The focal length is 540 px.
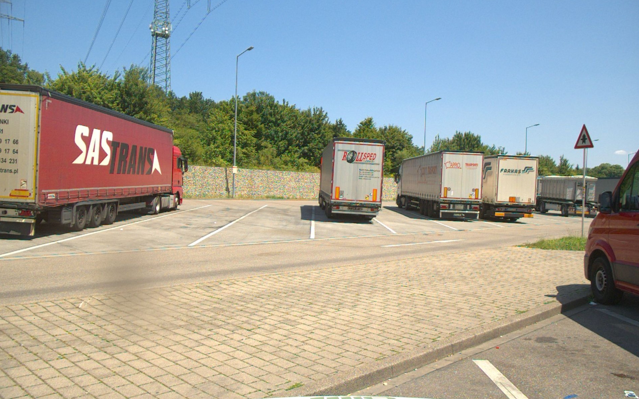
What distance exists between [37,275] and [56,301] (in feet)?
12.1

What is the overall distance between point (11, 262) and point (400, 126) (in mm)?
66376

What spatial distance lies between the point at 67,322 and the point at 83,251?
28.1 feet

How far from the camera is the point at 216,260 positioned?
12194 millimetres

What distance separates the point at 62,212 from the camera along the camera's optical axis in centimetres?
1636

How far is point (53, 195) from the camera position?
15.6 meters

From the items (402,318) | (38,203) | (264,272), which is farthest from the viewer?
(38,203)

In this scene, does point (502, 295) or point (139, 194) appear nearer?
point (502, 295)

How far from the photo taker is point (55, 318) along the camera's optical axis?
5857 millimetres

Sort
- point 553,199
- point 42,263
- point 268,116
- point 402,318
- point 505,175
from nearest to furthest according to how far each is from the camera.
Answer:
point 402,318 < point 42,263 < point 505,175 < point 553,199 < point 268,116

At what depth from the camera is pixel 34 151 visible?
47.0 ft

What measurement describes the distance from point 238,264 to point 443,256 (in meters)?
4.64

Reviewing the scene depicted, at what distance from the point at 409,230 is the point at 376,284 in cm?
1589

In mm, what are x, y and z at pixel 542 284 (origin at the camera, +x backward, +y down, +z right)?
(-9049, 1356, 3756)

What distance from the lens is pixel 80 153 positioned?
17206 millimetres

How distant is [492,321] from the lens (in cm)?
625

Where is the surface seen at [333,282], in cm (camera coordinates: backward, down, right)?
(-850, 125, 22)

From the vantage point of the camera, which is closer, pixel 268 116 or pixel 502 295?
pixel 502 295

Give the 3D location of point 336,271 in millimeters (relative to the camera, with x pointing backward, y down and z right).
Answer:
(-9610, 1224, 298)

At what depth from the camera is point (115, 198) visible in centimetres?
2033

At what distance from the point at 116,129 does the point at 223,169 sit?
92.2ft

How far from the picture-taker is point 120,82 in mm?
44225

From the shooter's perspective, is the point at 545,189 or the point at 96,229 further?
the point at 545,189
